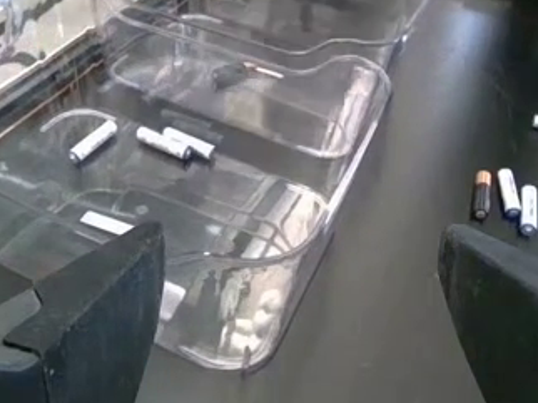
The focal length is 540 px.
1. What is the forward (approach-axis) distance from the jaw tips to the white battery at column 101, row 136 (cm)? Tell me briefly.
Around 26.4 cm forward.
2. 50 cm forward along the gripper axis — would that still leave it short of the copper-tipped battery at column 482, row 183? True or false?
false
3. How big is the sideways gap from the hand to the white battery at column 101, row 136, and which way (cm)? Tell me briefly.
About 11.9 cm left.
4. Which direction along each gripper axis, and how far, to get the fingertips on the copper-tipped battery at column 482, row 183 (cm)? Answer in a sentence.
You'd move 14.9 cm right, 9.2 cm down and 25.7 cm forward.
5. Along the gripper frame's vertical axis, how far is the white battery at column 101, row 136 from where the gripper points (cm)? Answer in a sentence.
The gripper's vertical error to the white battery at column 101, row 136, expressed in its own frame, is 6.0 cm down.
